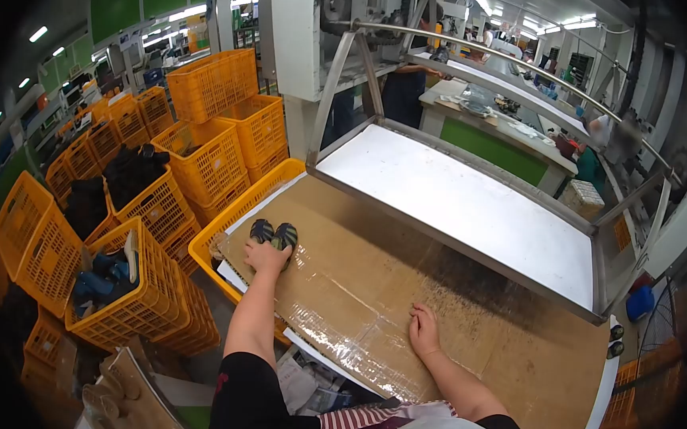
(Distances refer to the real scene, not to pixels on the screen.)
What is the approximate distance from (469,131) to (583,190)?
1.09 meters

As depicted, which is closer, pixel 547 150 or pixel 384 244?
pixel 384 244

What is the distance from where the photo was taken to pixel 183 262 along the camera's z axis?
4.683ft

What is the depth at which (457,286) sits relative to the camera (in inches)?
23.60

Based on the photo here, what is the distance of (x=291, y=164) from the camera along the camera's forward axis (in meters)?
1.07

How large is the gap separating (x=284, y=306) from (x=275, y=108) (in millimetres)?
1559

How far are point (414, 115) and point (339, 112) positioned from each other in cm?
69.5

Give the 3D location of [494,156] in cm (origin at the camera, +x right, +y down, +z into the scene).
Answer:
(113.2, -43.2, 155.6)

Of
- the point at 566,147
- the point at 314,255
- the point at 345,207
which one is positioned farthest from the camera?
the point at 566,147

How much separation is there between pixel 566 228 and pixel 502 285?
25.3 centimetres

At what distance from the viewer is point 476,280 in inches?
23.79

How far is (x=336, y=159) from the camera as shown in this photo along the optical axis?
0.59 m

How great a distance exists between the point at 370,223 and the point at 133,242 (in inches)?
38.70

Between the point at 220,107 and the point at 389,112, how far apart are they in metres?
1.34

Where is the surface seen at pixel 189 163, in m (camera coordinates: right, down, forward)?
(-0.919, -0.294, 1.229)

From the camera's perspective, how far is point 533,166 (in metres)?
1.45

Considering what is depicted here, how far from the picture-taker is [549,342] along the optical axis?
1.474ft

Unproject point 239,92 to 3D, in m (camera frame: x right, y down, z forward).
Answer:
(-0.818, -0.937, 1.611)

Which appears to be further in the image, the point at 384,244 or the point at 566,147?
the point at 566,147

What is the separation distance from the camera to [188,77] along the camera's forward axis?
3.775 feet

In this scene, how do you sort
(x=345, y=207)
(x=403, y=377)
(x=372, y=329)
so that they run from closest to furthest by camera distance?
(x=403, y=377) → (x=372, y=329) → (x=345, y=207)

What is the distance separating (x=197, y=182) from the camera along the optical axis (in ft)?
4.38

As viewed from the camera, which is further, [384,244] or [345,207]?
[345,207]
